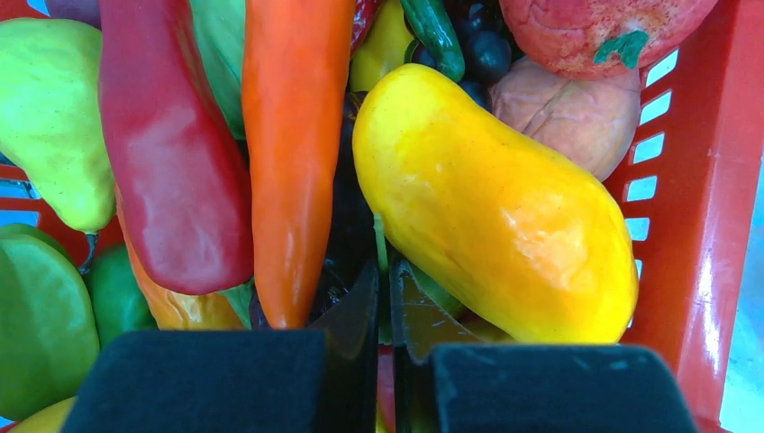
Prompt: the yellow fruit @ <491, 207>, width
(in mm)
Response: 56 mm.

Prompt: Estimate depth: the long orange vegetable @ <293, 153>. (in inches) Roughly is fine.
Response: 5 in.

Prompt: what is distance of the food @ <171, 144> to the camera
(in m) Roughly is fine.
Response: 0.13 m.

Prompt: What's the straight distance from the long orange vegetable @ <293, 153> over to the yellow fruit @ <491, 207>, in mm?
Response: 65 mm.

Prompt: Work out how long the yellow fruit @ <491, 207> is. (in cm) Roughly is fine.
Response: 11 cm.

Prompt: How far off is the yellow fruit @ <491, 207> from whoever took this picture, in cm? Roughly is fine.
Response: 11 cm.

